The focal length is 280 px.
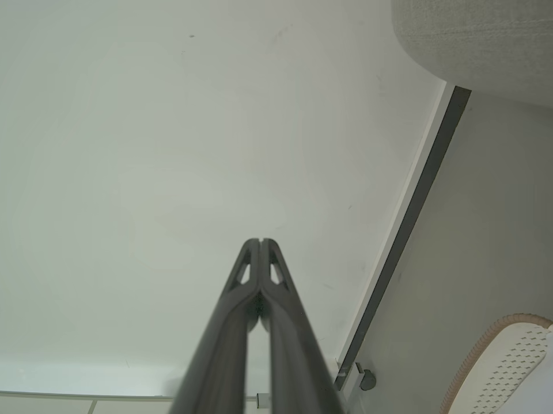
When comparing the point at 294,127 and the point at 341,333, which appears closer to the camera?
the point at 294,127

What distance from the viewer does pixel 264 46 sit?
539mm

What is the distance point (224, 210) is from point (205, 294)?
0.288m

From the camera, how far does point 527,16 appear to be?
177mm

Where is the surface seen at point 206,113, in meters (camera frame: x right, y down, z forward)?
(-0.143, -0.190, 0.583)

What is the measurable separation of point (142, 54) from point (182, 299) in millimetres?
628

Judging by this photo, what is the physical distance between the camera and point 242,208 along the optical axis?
692 millimetres

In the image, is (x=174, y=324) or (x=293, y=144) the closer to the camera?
(x=293, y=144)

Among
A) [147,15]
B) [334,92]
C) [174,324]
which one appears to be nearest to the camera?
[147,15]

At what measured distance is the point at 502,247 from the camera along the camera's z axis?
0.514 m

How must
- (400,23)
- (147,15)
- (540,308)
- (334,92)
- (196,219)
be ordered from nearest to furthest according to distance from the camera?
(400,23) → (540,308) → (147,15) → (334,92) → (196,219)

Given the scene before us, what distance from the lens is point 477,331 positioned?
1.775 feet

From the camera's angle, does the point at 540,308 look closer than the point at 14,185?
Yes

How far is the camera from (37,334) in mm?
822

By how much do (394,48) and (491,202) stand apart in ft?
1.142

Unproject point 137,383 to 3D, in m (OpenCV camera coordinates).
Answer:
(-0.527, 0.672, 0.987)

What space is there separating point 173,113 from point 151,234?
0.305 m

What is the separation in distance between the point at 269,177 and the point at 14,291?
0.798 m

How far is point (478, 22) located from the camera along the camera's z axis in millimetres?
215

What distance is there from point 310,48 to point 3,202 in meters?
0.758

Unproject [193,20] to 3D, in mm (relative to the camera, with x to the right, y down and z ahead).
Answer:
(-147, -327, 508)

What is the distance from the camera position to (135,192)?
2.112ft

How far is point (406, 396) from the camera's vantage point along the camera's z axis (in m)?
0.719
